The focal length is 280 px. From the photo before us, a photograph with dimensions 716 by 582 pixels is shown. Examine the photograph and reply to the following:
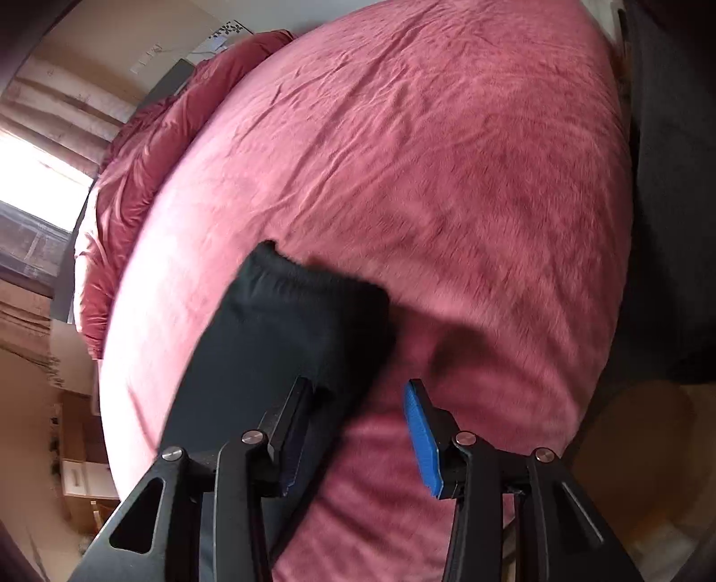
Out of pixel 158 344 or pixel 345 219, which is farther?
pixel 158 344

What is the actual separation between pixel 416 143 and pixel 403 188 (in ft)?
0.140

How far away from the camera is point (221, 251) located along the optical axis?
0.849ft

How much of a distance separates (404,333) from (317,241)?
0.305ft

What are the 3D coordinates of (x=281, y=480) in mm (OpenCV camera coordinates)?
(-21, 48, 66)

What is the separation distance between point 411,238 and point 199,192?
407 millimetres

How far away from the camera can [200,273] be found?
0.904ft

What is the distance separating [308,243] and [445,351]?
0.400 ft

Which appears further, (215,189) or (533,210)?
(215,189)

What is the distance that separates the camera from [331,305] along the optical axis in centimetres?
14.1

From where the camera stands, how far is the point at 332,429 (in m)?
0.140

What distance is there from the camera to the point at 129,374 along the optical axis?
1.300ft

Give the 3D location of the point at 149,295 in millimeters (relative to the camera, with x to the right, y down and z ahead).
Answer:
(-373, -31, 398)

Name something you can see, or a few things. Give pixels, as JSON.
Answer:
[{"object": "pants", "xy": [286, 331]}]

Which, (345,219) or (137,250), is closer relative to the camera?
(345,219)

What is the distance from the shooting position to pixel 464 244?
0.435 feet

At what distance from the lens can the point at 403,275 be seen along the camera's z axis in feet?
0.483

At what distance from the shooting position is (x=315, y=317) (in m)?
0.146
